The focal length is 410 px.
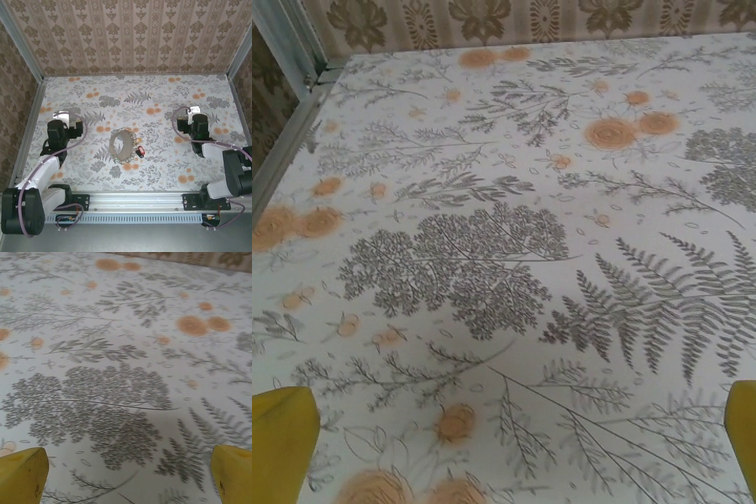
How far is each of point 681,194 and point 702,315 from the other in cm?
9.7

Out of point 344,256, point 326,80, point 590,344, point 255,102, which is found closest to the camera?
point 590,344

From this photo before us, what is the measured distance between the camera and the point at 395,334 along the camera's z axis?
251 mm

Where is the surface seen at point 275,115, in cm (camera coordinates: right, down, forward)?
(-26.0, -15.6, 46.8)

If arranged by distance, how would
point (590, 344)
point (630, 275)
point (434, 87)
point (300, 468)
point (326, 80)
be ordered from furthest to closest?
1. point (326, 80)
2. point (434, 87)
3. point (630, 275)
4. point (590, 344)
5. point (300, 468)

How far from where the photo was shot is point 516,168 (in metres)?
0.325

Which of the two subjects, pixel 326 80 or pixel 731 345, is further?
pixel 326 80

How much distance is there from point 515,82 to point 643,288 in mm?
251

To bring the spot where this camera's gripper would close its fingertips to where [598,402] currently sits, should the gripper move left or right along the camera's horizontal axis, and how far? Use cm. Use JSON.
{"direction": "right", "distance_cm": 4.6}

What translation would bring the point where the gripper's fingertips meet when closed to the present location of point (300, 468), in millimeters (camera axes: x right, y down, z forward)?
(-48, 13, -5)

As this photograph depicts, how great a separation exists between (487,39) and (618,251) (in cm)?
33.8

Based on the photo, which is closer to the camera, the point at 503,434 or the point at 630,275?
the point at 503,434

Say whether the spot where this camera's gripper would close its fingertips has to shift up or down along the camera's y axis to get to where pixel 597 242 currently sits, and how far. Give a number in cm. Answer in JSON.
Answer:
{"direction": "up", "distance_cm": 4.1}

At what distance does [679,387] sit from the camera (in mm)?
213

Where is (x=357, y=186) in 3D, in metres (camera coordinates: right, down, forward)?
(-0.119, -0.053, 0.334)

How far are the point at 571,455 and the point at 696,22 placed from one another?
0.463m

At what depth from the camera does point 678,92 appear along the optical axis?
1.185ft

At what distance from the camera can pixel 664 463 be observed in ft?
0.632

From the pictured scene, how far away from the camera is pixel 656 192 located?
0.967 feet

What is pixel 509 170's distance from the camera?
0.325 meters

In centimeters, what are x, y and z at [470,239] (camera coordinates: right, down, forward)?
(-2.4, -0.8, 28.8)

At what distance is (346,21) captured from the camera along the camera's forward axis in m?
0.474

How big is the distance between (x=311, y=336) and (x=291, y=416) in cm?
18.7

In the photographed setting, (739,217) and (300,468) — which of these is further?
(739,217)

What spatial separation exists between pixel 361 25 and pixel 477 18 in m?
0.136

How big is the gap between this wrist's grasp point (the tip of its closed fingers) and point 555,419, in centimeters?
13.0

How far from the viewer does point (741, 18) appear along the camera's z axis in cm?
43.2
